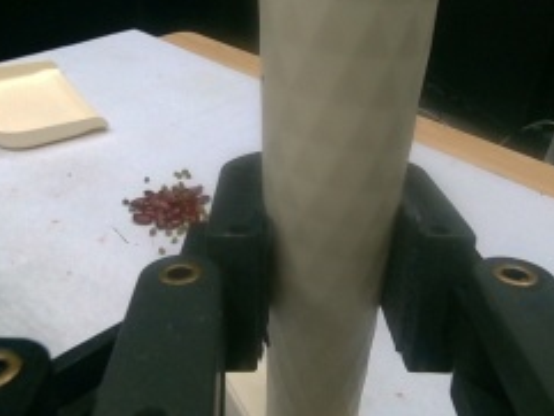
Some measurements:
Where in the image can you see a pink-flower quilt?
No pink-flower quilt visible.
Looking at this photo, would you say point 405,302 is nearer to the camera than the cream dustpan? Write 1 for yes and 0 for no.
1
depth from camera for point 334,382
Report lengths in cm.
10.3 cm.
From the camera's point of view, is point 350,352 or point 345,14 farther away?
Point 350,352.
